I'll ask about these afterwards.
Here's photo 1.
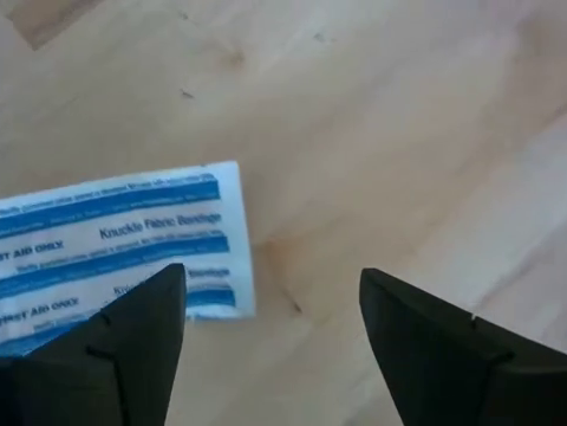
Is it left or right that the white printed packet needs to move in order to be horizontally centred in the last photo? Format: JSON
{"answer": "right"}

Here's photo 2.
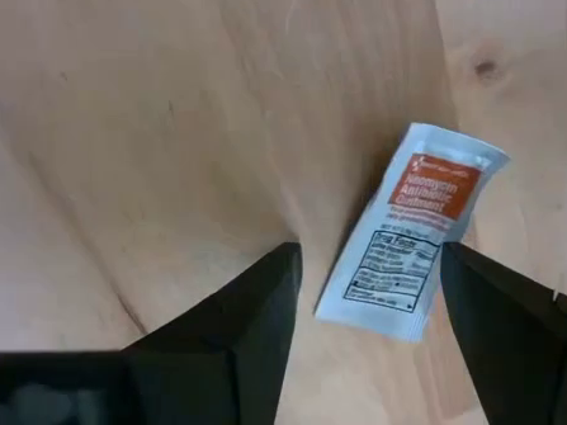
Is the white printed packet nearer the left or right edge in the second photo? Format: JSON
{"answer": "right"}

